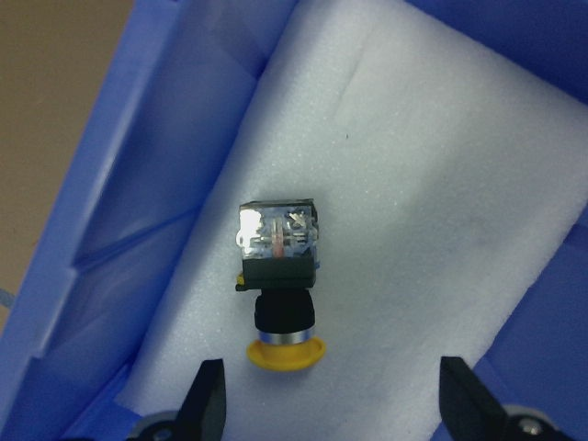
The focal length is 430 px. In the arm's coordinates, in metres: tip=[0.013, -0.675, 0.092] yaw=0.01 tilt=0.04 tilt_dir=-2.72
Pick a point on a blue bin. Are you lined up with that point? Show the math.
Blue bin: pixel (190, 60)
Spot straight below the gripper: (325, 313)
Gap right in the picture ≈ -0.041 m
Gap up in the picture ≈ 0.109 m
Picture right, in the arm's axes = (cos(yaw), sin(yaw)) = (cos(0.01), sin(0.01)) = (1.000, 0.010)
Picture up, in the arm's axes = (-sin(yaw), cos(yaw)) = (-0.010, 1.000)
Move = gap right × picture right + gap up × picture up = -0.041 × (1.000, 0.010) + 0.109 × (-0.010, 1.000) = (-0.042, 0.109) m
Target = tip + move = (0.013, -0.675) + (-0.042, 0.109) = (-0.029, -0.566) m
Distance to move = √((-0.042)² + 0.109²) = 0.117 m
Lined up (within 0.02 m)? 0.117 ≥ 0.02, so no
